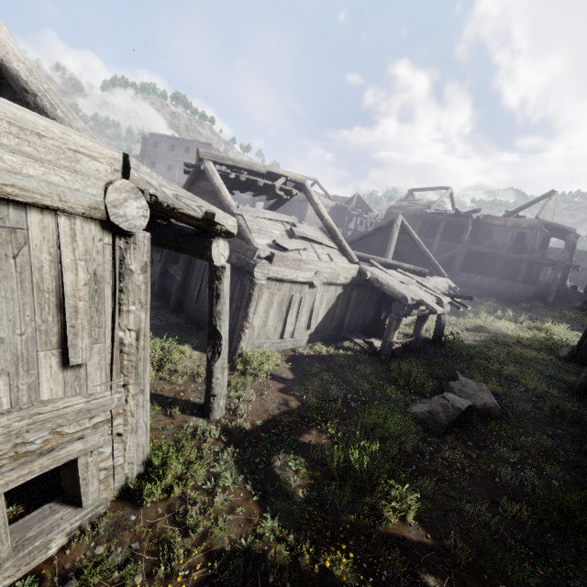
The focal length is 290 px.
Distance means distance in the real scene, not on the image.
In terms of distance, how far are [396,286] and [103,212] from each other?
9874 millimetres

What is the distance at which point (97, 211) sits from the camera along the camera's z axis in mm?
3268

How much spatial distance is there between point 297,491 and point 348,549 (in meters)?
1.10

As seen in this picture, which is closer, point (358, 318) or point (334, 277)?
point (334, 277)

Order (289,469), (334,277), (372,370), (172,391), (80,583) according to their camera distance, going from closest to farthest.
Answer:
1. (80,583)
2. (289,469)
3. (172,391)
4. (372,370)
5. (334,277)

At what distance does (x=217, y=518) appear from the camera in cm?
433

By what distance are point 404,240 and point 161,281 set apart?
50.8 ft

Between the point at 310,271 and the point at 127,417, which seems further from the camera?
the point at 310,271

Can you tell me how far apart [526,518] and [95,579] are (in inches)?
267

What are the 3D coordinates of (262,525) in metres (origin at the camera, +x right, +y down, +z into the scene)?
(-0.45, 3.42, 4.34)

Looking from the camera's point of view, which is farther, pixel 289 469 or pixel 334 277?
pixel 334 277

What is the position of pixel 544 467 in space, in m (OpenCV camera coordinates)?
(5.81, 4.02, 6.79)

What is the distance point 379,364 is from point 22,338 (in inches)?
392

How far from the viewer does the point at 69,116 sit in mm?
3570

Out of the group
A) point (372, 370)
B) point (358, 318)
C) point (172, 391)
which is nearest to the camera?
point (172, 391)

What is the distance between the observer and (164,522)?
4199mm

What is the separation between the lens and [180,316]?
1165 centimetres

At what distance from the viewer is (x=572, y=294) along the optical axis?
26.1 meters

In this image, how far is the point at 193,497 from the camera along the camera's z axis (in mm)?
4578

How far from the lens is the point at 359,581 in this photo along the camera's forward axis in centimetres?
392

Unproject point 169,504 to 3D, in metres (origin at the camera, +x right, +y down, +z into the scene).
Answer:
(-1.88, 3.20, 4.45)

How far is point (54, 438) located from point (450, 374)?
11381 mm

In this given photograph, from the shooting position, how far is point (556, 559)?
15.3ft
